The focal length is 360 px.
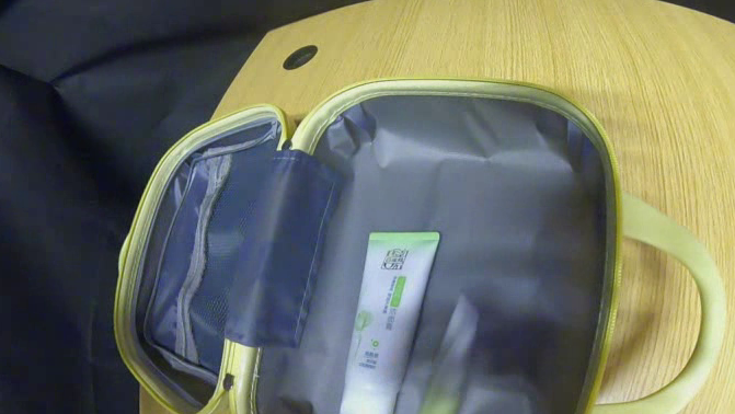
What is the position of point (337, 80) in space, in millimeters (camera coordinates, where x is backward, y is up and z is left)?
(-399, 174, 37)

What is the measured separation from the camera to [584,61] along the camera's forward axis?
0.877 ft

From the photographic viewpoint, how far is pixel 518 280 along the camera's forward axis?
0.688 feet

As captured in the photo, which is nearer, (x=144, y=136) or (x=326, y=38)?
(x=326, y=38)

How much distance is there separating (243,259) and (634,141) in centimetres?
31.4

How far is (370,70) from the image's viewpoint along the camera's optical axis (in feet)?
1.25

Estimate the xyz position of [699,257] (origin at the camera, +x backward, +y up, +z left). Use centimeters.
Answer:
(-12.3, -1.7, -17.3)

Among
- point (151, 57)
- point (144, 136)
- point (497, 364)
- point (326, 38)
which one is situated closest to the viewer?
point (497, 364)

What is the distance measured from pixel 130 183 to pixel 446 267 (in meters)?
0.78

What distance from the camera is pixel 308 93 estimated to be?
413 millimetres

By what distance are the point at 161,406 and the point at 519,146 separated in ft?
1.66

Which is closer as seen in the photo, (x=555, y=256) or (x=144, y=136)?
(x=555, y=256)

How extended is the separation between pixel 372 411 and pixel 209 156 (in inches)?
12.69

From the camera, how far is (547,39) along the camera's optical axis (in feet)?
0.97

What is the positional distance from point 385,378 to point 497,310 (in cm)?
9.0

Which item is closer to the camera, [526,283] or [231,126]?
[526,283]

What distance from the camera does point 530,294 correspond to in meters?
0.20

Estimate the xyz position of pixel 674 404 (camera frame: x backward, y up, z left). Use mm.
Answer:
(-94, -96, -148)

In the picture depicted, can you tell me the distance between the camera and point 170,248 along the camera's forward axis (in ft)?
1.12

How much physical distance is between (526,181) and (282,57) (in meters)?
0.42

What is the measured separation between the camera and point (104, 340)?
0.59 m

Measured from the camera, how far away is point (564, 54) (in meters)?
0.28

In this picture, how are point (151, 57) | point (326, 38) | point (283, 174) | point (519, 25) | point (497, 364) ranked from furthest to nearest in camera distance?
point (151, 57) → point (326, 38) → point (519, 25) → point (283, 174) → point (497, 364)
